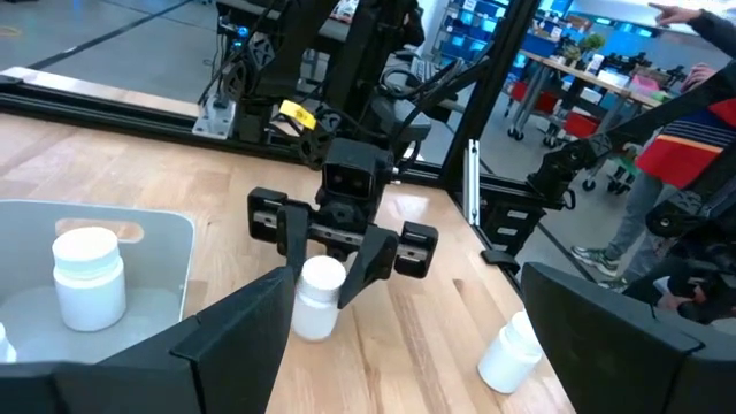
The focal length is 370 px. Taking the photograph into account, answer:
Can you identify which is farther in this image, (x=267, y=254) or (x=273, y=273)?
(x=267, y=254)

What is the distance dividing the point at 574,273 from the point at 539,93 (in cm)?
284.6

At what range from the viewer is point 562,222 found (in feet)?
10.003

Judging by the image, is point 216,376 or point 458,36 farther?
point 458,36

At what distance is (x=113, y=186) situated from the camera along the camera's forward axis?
427mm

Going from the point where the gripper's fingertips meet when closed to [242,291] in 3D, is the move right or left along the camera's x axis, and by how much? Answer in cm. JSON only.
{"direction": "left", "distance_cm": 4.0}

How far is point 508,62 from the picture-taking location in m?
0.583

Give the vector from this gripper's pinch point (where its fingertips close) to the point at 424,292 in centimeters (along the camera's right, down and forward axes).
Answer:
(5.2, 7.6, 32.4)

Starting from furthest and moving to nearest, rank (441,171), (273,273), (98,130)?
(441,171)
(98,130)
(273,273)

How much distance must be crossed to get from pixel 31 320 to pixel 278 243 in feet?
0.621

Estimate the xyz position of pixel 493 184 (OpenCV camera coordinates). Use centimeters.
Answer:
(25.0, -5.3, 75.9)

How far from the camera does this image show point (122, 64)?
9.466ft

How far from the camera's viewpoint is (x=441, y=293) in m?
0.440

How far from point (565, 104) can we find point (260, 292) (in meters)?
4.947

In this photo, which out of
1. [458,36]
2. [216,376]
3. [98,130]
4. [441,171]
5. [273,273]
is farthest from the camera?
[458,36]

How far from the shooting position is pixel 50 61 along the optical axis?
100.91 inches

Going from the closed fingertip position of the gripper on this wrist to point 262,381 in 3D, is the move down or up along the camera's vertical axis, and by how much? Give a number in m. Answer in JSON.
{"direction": "down", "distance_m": 0.019}

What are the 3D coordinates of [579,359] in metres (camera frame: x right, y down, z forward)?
(0.046, 0.033, 0.081)

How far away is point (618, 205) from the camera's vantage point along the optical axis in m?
3.831

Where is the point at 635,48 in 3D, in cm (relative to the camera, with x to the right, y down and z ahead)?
(295.6, -180.9, 411.7)

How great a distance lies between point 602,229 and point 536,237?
2.957ft

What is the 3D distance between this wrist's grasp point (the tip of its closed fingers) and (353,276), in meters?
0.196

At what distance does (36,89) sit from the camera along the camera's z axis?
0.530 metres

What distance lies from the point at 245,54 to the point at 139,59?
3318 millimetres

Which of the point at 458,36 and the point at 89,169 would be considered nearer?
the point at 89,169

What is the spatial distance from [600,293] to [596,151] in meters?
0.703

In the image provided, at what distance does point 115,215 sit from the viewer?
0.284 meters
